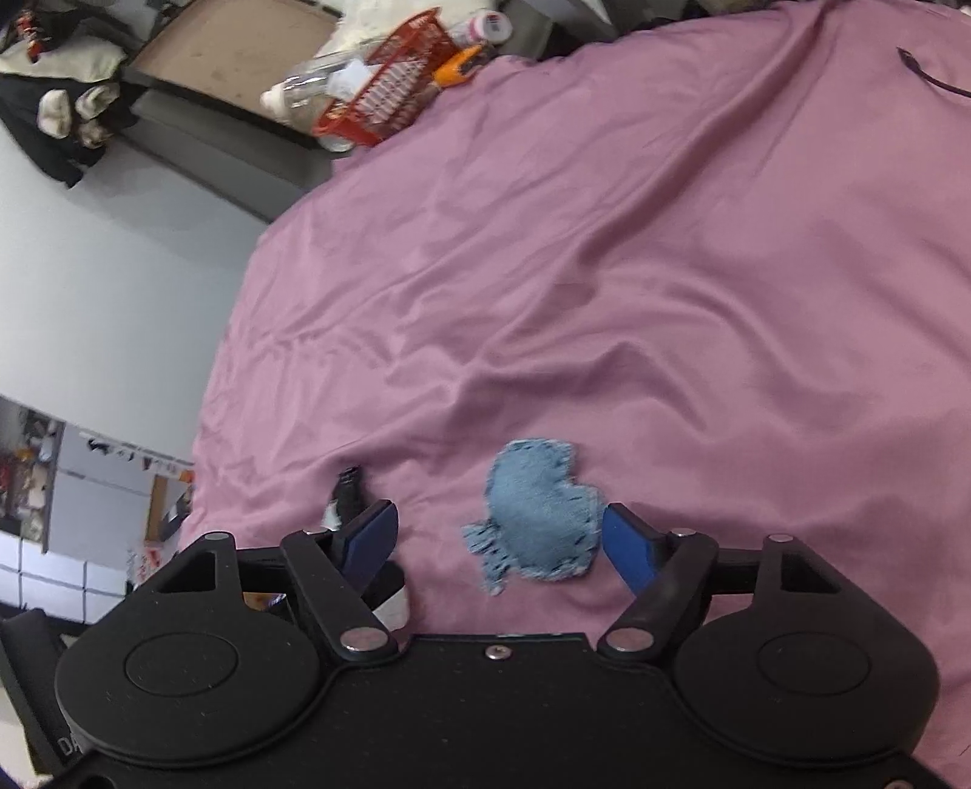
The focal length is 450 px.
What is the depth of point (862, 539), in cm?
11.0
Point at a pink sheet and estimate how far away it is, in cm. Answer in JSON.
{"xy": [689, 253], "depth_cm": 18.0}
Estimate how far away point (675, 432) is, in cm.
16.4
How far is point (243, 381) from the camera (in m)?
0.47
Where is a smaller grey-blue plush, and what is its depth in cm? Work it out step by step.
Location: (541, 530)
Edges: (515, 441), (547, 580)
Apparent size = √((547 − 515)² + (580 − 441)²) = 143 px
Actual size ≈ 6.1 cm
Depth = focal length × actual size / apparent size = 450 × 6.1 / 143 = 19.2 cm
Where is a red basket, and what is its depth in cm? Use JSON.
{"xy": [419, 47], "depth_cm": 40.3}
